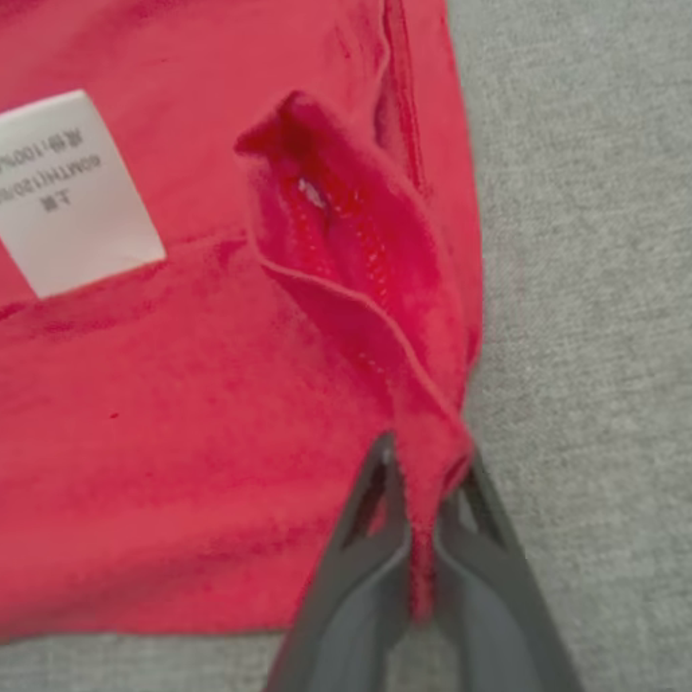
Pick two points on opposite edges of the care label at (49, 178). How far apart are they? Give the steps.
Real span ≈ 3.4 cm
Opposite edges: (18, 109), (95, 279)
Span in pixels = √((95 - 18)² + (279 - 109)²) = 187 px
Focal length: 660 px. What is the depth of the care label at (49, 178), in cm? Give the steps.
Depth = focal length × real span / span in pixels = 660 × 3.4 / 187 = 12.0 cm
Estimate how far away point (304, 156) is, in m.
0.119
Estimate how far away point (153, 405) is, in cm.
12.1
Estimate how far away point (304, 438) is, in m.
0.111
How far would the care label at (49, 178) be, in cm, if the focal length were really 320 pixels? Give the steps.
Depth = focal length × real span / span in pixels = 320 × 3.4 / 187 = 5.8 cm
